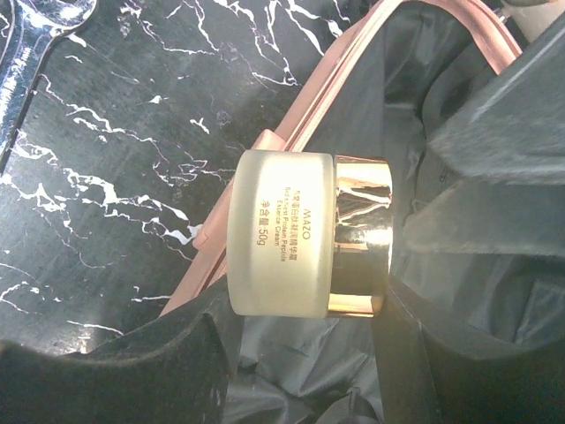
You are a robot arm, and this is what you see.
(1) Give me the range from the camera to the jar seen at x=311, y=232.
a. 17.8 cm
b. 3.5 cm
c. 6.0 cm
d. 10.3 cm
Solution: d. 10.3 cm
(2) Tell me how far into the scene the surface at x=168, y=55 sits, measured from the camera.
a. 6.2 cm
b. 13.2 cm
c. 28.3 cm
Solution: c. 28.3 cm
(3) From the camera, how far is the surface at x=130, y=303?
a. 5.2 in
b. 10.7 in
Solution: b. 10.7 in
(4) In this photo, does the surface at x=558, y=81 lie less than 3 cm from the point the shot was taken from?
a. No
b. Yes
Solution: a. No
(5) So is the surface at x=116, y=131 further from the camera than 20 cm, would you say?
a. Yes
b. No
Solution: a. Yes
